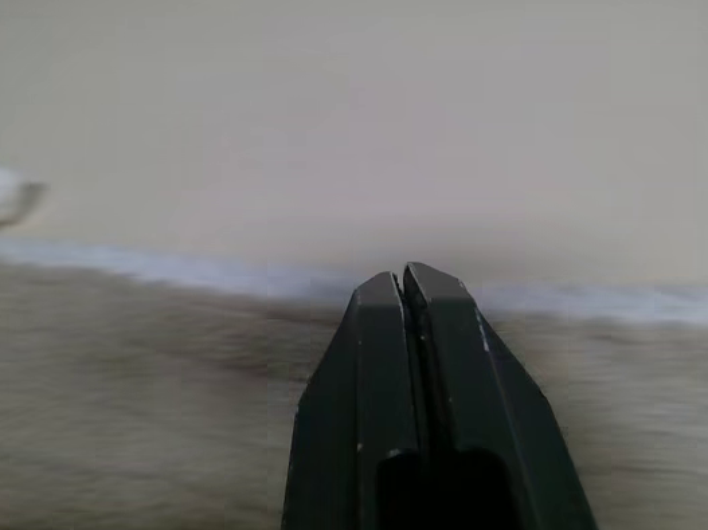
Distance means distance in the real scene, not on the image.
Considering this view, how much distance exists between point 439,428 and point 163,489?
50 mm

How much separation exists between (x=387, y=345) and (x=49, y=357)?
7.3 cm

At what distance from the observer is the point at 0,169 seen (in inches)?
5.72

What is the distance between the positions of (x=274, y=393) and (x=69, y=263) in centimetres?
5.7

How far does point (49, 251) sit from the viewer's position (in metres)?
0.117

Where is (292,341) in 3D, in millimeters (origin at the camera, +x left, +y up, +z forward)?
(11, -14, 96)

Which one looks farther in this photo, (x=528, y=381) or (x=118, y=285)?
(x=118, y=285)

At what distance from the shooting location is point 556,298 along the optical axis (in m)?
0.092

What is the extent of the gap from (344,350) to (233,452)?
0.031 meters

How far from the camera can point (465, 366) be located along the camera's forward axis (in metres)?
0.066

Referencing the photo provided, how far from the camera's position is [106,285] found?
0.109m

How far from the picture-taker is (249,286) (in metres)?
0.103

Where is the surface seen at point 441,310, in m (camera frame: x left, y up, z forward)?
(-0.012, -0.006, 0.075)

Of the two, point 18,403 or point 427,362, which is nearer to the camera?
point 427,362

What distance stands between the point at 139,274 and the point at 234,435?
0.132 ft

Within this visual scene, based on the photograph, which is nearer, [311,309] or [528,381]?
[528,381]

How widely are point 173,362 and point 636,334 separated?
0.081m

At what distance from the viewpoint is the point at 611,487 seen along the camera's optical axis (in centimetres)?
7.9

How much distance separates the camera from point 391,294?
0.082 metres

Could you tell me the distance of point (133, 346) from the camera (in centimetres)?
10.1

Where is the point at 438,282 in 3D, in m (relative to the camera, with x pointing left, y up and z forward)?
(-0.013, -0.003, 0.084)
